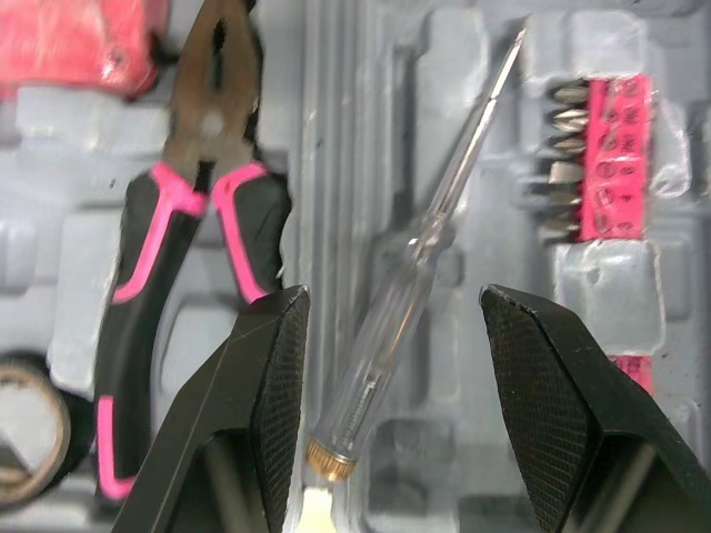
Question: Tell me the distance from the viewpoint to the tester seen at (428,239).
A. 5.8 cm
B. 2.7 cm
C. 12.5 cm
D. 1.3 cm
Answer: C.

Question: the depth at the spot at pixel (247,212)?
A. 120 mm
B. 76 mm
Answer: A.

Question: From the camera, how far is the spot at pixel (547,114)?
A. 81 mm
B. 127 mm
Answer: B.

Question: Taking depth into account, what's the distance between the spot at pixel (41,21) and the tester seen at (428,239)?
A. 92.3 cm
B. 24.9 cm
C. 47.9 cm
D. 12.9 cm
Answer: D.

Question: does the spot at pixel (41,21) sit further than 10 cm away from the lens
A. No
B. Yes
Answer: B.

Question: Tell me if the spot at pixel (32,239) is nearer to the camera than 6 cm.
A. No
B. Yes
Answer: A.

